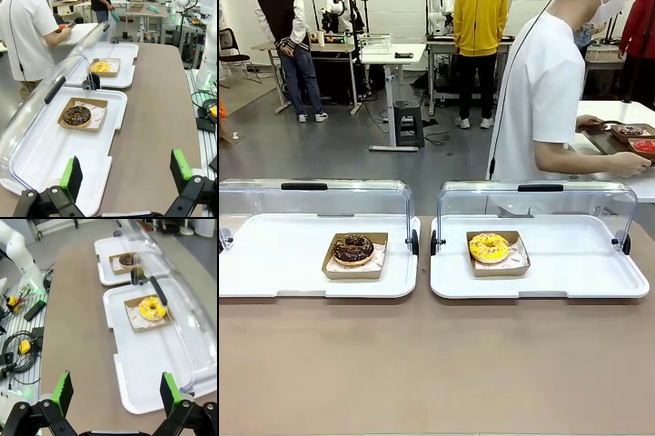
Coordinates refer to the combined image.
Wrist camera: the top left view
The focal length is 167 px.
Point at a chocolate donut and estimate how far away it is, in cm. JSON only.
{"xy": [76, 116], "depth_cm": 53.9}
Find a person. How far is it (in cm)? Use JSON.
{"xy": [28, 32], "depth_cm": 80.2}
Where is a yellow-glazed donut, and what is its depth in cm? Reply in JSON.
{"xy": [100, 66], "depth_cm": 76.6}
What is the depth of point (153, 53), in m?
0.920
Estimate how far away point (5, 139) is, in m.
0.298
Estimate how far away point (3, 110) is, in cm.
198.4
